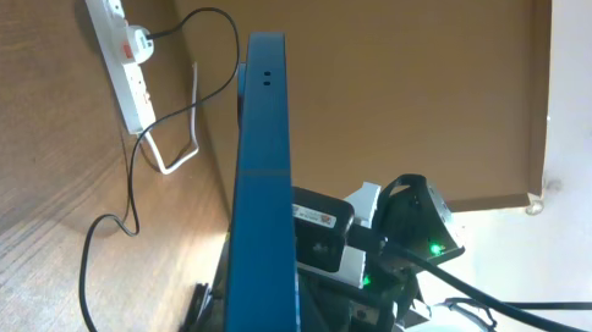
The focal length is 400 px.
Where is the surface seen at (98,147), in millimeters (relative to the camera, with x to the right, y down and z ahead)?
(-250, -24, 486)

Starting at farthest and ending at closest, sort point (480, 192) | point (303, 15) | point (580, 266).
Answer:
point (580, 266) > point (480, 192) > point (303, 15)

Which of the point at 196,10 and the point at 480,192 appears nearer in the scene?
the point at 196,10

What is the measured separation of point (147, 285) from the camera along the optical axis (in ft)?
1.851

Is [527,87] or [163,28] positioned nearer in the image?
[163,28]

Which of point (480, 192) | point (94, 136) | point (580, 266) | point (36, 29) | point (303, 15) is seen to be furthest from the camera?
point (580, 266)

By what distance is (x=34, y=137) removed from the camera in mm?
377

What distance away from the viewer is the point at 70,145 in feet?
1.413

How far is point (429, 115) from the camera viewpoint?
37.36 inches

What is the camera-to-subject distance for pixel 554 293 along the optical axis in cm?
291.0

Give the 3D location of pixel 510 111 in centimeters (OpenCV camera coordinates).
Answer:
(49.1, -12.5, 93.5)

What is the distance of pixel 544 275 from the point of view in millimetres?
2864

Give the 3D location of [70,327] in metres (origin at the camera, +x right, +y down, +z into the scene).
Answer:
(-0.228, 0.164, 0.389)

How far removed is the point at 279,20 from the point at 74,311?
70.6 centimetres

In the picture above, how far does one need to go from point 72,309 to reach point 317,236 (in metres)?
0.315

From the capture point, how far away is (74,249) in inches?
16.28

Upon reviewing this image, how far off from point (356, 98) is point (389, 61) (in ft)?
0.359

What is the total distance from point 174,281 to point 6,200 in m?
0.369

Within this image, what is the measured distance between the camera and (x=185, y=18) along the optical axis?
2.886 ft

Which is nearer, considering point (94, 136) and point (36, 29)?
point (36, 29)

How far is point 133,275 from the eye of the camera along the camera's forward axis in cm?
52.9

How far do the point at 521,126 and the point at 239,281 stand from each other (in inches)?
40.70

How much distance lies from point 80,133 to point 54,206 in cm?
10.1
